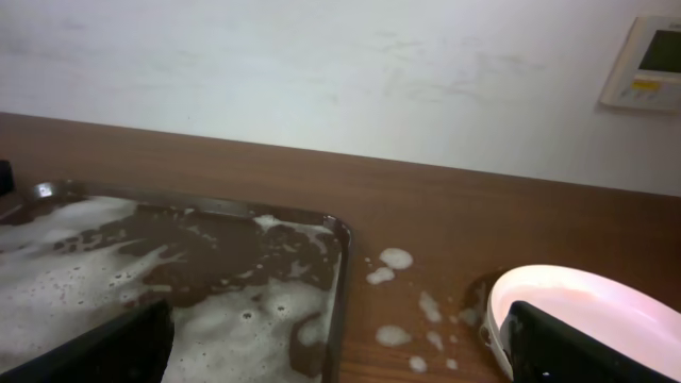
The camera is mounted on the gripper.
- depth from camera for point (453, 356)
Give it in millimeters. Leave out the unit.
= 280
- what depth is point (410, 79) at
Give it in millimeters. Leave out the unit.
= 559
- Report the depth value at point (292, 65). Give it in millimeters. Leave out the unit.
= 569
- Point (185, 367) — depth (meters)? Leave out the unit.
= 0.249
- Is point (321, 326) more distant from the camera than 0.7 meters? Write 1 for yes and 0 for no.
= 0
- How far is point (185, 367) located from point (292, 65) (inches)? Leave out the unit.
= 18.3
